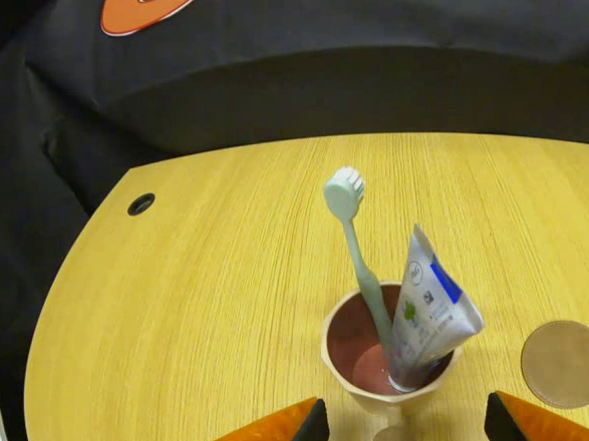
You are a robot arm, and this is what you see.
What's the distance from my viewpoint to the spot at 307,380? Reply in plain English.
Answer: The depth of the spot at 307,380 is 8.6 in.
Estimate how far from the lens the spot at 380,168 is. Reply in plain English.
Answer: The spot at 380,168 has a depth from the camera of 15.9 in.
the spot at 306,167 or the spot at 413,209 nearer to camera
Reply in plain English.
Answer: Of the spot at 413,209 and the spot at 306,167, the one nearer the lens is the spot at 413,209.
